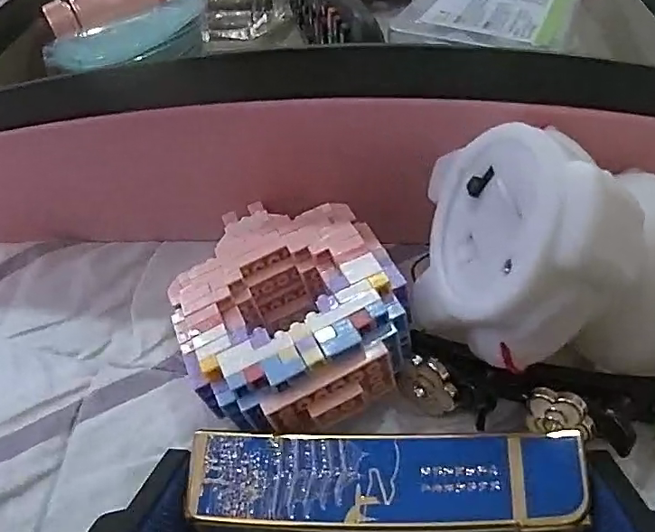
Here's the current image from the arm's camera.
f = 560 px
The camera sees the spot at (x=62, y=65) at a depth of 18.7 centimeters.
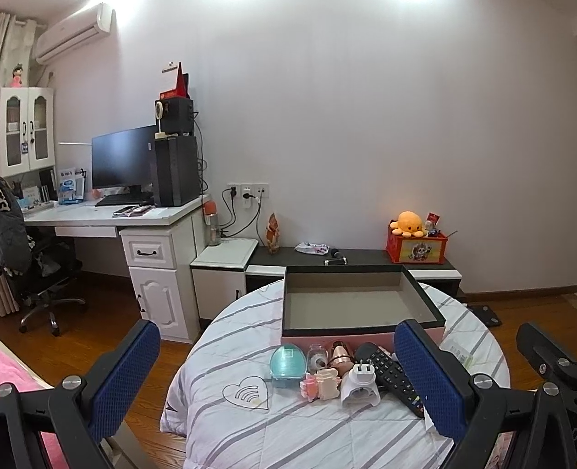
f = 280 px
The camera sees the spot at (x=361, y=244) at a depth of 172.3 centimeters.
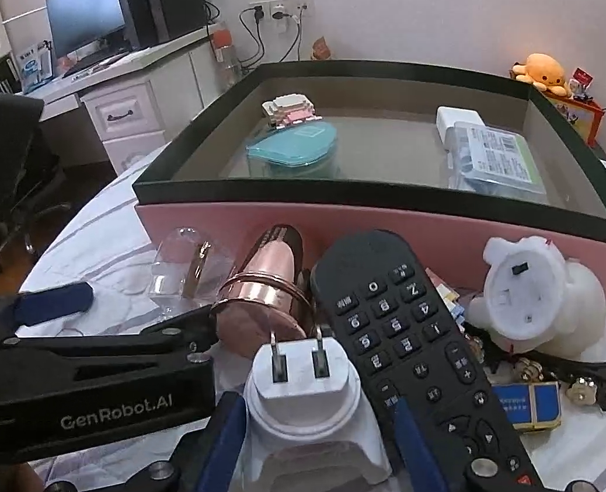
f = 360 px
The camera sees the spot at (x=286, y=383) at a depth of 9.9 centimeters.
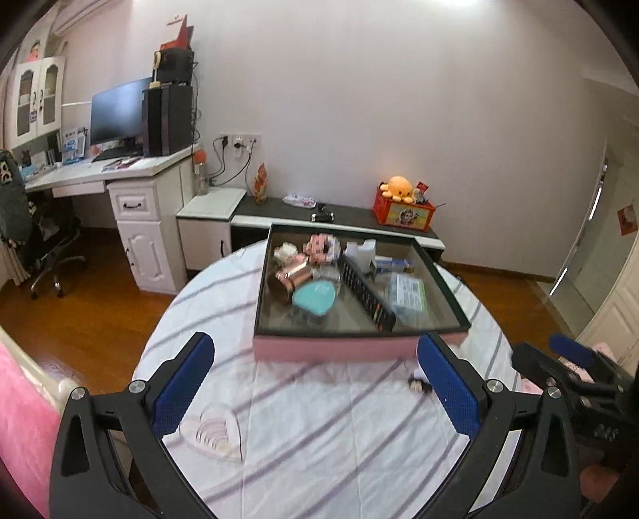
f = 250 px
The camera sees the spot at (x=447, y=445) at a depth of 19.0 centimeters.
